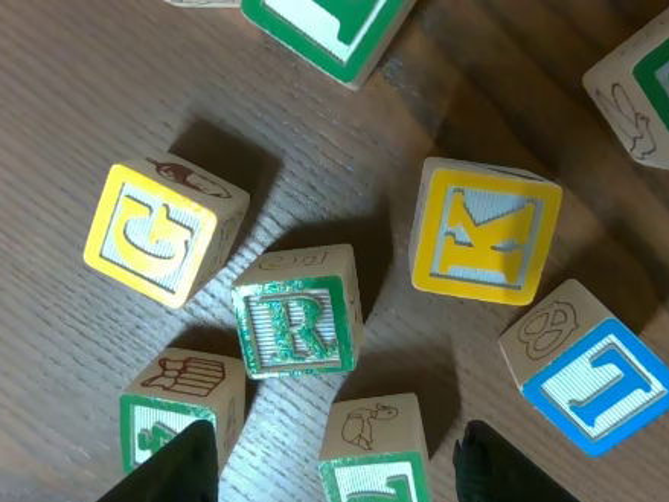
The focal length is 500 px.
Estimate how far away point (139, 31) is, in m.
0.141
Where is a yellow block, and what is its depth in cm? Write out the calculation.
Location: (489, 212)
Edge pixels: (416, 221), (549, 244)
Apparent size = √((549 − 416)² + (244 − 221)²) = 135 px
Physical size ≈ 3.1 cm
Depth = focal length × physical size / apparent size = 500 × 3.1 / 135 = 11.5 cm
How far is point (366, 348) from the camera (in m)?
0.163
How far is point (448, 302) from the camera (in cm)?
15.5
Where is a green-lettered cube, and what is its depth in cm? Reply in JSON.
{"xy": [188, 388], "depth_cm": 14.9}
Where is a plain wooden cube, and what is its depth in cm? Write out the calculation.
Location: (375, 447)
Edge pixels: (321, 472), (426, 462)
Apparent size = √((426 − 321)² + (472 − 462)²) = 105 px
Physical size ≈ 3.0 cm
Depth = focal length × physical size / apparent size = 500 × 3.0 / 105 = 14.3 cm
